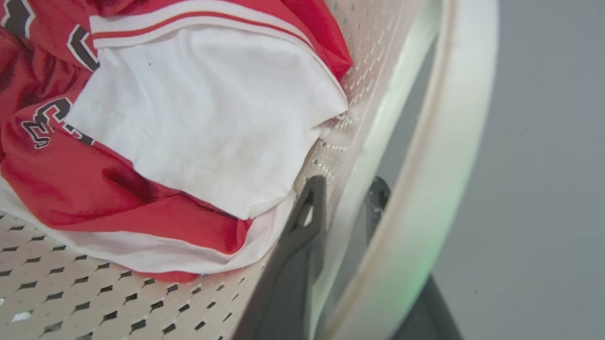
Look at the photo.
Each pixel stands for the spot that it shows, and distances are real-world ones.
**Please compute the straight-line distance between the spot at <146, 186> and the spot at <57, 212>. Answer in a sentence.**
I'd say 5.0 centimetres.

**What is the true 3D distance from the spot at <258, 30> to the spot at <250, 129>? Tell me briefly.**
Around 5.5 centimetres, point to point.

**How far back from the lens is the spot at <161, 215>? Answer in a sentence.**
It's about 20.2 centimetres away.

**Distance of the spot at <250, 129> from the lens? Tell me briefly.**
Approximately 19.8 centimetres.

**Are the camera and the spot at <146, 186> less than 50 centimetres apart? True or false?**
true

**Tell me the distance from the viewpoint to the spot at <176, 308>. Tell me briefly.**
Estimated at 16.9 centimetres.

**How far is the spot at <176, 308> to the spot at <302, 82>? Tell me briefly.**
Roughly 13.4 centimetres in a straight line.

